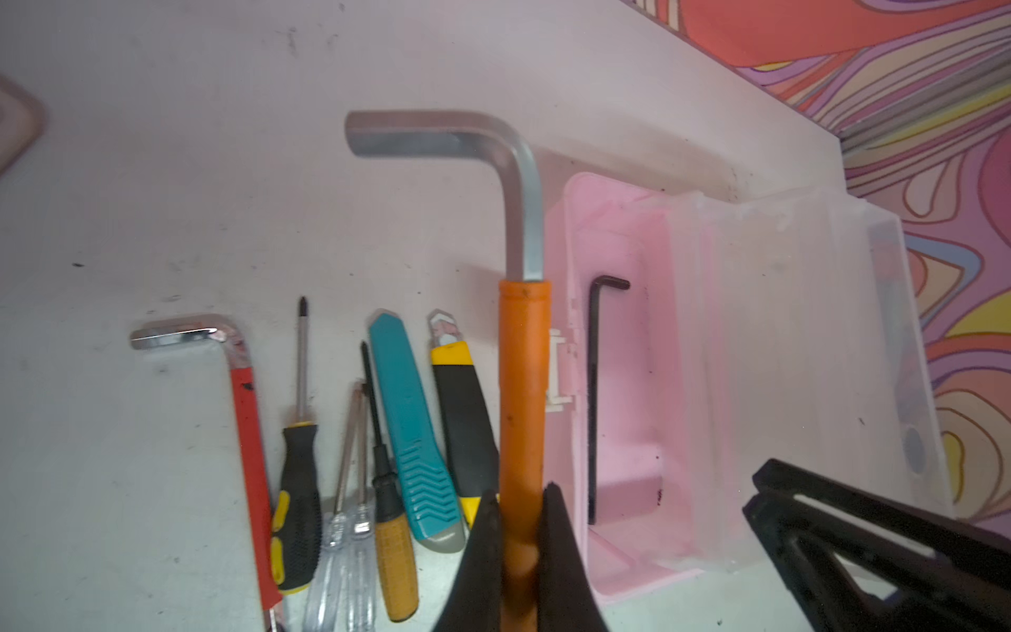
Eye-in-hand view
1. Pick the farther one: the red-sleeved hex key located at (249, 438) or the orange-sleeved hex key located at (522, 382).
the red-sleeved hex key
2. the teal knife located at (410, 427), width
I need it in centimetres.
approximately 2.9 centimetres
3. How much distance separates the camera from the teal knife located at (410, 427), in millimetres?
approximately 239 millimetres
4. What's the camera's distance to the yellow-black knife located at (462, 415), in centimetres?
approximately 25.4 centimetres
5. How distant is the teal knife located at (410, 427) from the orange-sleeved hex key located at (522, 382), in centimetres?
approximately 18.6 centimetres
